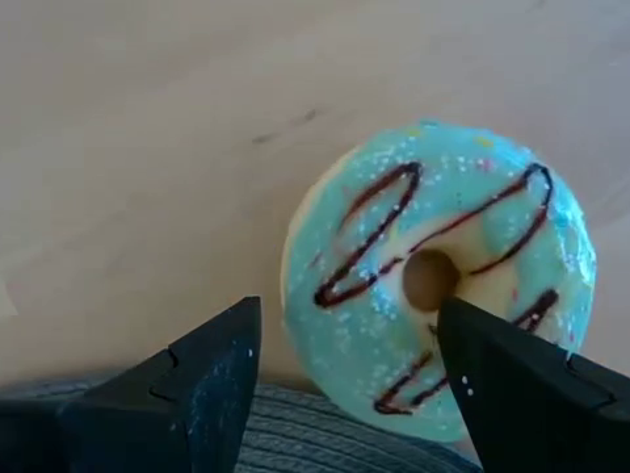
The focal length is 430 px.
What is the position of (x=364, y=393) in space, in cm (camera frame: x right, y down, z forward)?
(1.3, 4.1, 11.1)

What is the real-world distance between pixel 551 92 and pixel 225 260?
0.388ft

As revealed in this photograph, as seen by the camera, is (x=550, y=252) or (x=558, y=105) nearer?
(x=550, y=252)

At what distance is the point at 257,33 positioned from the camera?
130mm

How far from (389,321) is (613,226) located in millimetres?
90

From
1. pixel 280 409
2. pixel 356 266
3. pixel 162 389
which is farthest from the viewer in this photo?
pixel 280 409

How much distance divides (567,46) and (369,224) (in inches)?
3.79

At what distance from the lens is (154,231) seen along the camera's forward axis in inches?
4.99

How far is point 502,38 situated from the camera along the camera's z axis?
139mm

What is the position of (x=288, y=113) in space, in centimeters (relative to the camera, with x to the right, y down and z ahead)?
(-0.8, -3.8, 13.1)

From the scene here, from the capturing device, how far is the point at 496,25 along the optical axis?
0.454ft

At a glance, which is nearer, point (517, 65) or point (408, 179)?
point (408, 179)

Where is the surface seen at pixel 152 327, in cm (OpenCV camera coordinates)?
(-4.9, 2.8, 12.7)

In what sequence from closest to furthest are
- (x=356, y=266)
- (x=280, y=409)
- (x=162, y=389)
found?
(x=162, y=389), (x=356, y=266), (x=280, y=409)

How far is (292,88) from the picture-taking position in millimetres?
131

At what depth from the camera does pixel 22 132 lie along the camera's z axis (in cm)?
12.2

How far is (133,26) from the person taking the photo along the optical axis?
12.6 cm

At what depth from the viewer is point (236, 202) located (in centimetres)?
13.0

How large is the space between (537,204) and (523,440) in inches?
2.44

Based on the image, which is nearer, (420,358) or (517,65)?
(420,358)

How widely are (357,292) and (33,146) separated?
104 mm

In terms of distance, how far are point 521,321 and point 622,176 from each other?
0.232 feet

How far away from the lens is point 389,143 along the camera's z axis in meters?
0.110
